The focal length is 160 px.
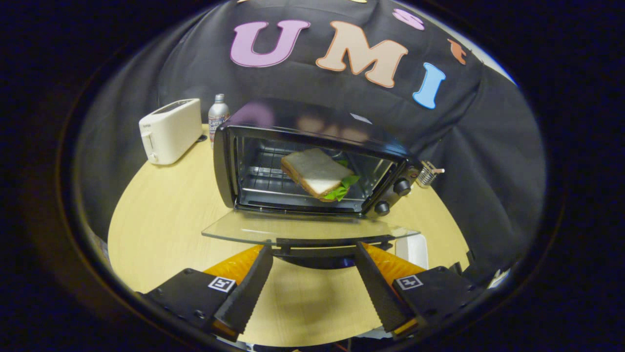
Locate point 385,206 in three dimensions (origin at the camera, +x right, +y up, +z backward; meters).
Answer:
(0.138, -0.055, -0.295)

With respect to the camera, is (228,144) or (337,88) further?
(337,88)

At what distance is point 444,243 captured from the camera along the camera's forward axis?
0.343m

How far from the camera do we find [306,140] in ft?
0.624

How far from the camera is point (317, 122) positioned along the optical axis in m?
0.234

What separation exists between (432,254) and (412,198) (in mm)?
246

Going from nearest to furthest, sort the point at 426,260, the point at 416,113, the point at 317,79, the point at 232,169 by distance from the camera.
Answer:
the point at 232,169 < the point at 426,260 < the point at 317,79 < the point at 416,113

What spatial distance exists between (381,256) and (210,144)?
54.4 centimetres

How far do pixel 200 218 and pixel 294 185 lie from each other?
0.214m

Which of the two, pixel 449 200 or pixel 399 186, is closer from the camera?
pixel 399 186

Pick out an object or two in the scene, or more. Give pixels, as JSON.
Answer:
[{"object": "wire rack", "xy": [263, 183]}, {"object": "round light-wood table", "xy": [161, 220]}]

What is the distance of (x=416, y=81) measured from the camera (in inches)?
19.22

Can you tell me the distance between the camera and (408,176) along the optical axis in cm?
25.1

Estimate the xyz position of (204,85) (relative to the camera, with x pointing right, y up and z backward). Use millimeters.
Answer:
(-475, 472, -425)

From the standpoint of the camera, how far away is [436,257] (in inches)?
11.62

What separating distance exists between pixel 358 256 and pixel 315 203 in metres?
0.190

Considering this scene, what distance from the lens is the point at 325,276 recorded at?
223 millimetres

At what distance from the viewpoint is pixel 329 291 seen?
0.664ft
